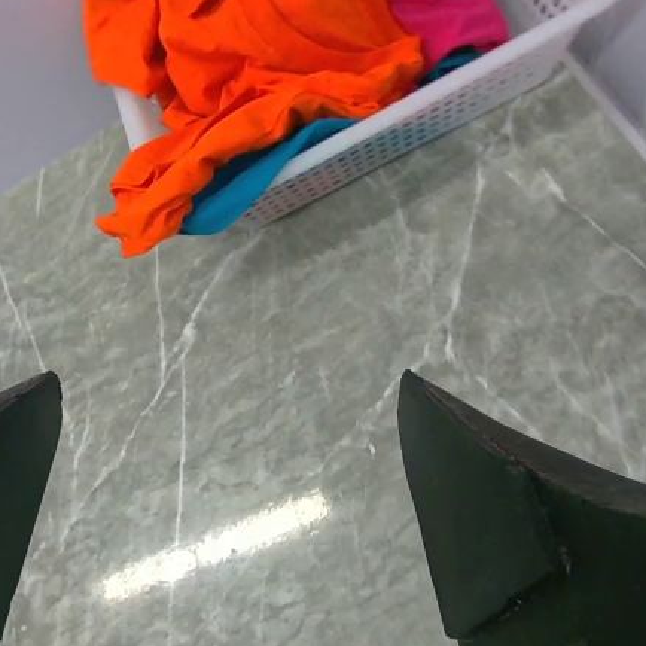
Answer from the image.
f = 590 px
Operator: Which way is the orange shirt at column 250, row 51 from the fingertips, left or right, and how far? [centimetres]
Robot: Right by 0.5 cm.
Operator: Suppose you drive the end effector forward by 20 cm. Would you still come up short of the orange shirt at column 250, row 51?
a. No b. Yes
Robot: b.
